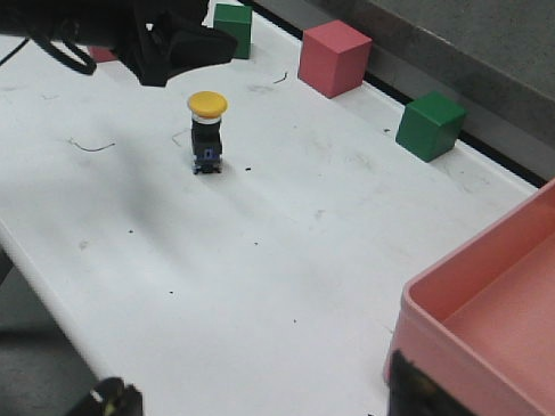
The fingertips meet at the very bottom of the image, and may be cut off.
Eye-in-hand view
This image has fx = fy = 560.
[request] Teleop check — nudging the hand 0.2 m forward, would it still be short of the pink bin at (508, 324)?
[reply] yep
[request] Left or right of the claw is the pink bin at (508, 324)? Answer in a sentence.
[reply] The pink bin at (508, 324) is positioned to the gripper's right.
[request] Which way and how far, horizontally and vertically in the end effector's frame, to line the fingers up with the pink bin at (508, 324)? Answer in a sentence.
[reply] In the gripper's own frame, pointing the fingers straight at the pink bin at (508, 324) calls for a shift of 0.214 m right and 0.148 m down.
